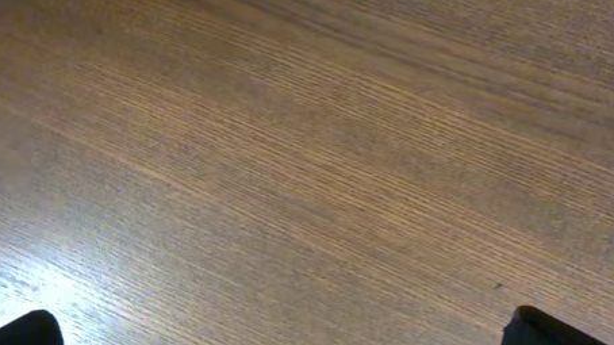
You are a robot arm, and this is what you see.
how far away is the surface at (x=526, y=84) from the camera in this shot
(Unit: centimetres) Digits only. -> 22.5
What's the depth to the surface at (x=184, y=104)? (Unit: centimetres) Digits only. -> 24.5
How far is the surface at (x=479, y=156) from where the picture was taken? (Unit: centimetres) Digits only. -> 22.5
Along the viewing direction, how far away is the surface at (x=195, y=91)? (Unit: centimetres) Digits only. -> 24.5
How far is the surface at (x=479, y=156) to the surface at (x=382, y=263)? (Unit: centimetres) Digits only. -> 7.3
